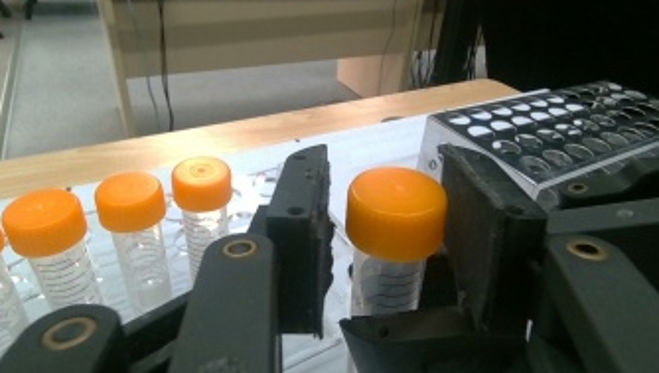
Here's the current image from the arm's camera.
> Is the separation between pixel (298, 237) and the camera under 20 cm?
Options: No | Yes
Yes
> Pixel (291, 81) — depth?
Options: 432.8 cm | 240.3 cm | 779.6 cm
240.3 cm
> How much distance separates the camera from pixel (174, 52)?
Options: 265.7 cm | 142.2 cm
142.2 cm
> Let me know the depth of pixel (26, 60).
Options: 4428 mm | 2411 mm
2411 mm
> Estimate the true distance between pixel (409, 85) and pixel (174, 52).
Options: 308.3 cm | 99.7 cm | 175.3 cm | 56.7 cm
99.7 cm
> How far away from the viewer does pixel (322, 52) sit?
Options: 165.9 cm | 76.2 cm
165.9 cm
